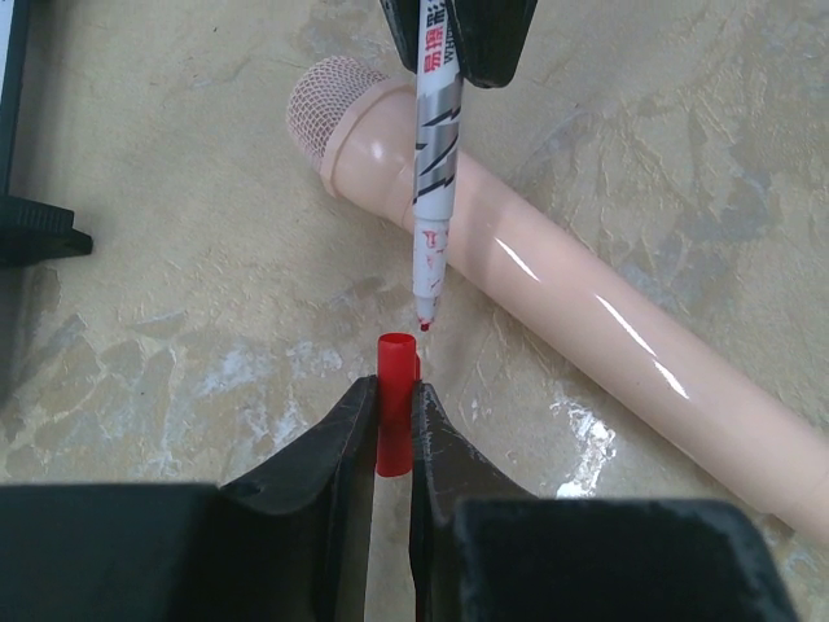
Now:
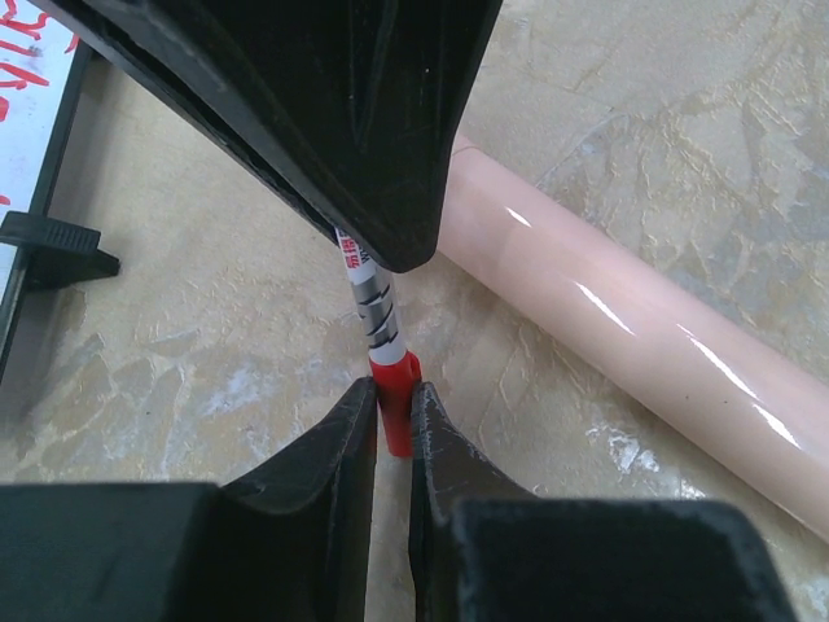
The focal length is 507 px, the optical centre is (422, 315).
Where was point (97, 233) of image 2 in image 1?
[71, 213]
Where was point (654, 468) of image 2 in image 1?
[605, 435]
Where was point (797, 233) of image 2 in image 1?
[726, 234]
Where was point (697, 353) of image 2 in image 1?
[647, 347]
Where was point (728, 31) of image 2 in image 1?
[681, 35]
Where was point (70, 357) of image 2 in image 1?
[50, 338]
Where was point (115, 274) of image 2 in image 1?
[89, 252]
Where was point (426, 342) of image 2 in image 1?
[410, 326]
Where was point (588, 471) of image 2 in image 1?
[552, 438]
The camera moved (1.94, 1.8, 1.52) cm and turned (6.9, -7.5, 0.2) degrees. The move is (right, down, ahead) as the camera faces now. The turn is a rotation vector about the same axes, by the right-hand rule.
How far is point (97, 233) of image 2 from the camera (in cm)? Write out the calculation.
In image 1: (71, 213)
Lens distortion: small
With the camera's turn undone = (71, 213) rotated by (-6.9, 7.5, -0.2) degrees = (166, 282)
Shift in x = 166 - 97 = 69 px
Pixels from centre = 166 - 422 = -256 px
Depth = (focal length * move right - pixels from centre * move ahead) / shift = (507 * 1.94 - (-256) * 1.52) / 69 = (983.58 - (-389.12)) / 69 = 1372.7 / 69 = 19.9 cm
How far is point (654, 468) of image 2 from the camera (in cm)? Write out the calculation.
In image 1: (605, 435)
Lens distortion: small
With the camera's turn undone = (605, 435) rotated by (-6.9, 7.5, -0.2) degrees = (694, 510)
Shift in y = 510 - 468 = 42 px
Pixels from centre = 510 - 315 = 195 px
Depth = (focal length * move down - pixels from centre * move ahead) / shift = (507 * 1.8 - 195 * 1.52) / 42 = (912.6 - 296.4) / 42 = 616.2 / 42 = 14.7 cm
